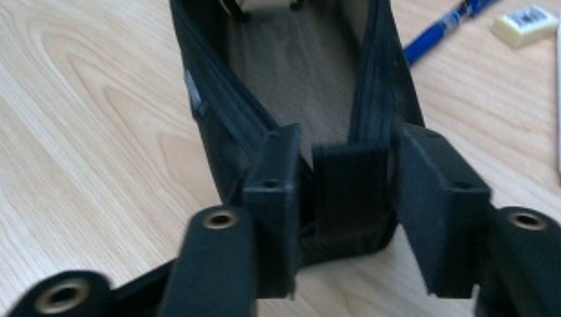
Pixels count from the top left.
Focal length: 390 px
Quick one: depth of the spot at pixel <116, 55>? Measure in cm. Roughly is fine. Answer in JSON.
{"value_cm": 27}
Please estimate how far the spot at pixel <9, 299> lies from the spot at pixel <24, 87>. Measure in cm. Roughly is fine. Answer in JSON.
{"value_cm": 14}
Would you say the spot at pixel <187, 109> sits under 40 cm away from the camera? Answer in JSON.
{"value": true}
